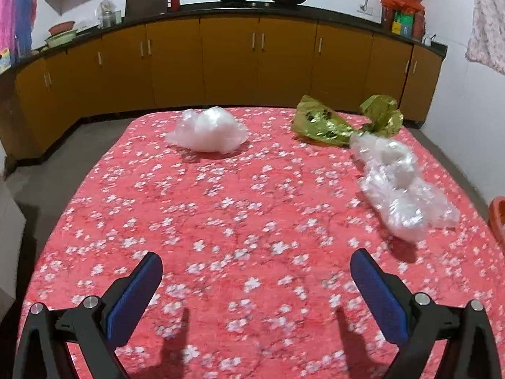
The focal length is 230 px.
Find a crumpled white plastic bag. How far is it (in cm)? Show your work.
Position in the image: (208, 129)
Edge pixels: (201, 110), (209, 153)
Span in pixels = √((209 − 201)² + (153 − 110)²) = 44 px
Physical span ≈ 5.3 cm
Distance from the camera = focal length × physical span / span in pixels = 230 × 5.3 / 44 = 27.7 cm
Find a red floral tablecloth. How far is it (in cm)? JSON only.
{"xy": [221, 228], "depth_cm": 20.4}
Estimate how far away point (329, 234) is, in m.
0.20
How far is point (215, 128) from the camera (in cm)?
25.6
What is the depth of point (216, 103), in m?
1.53
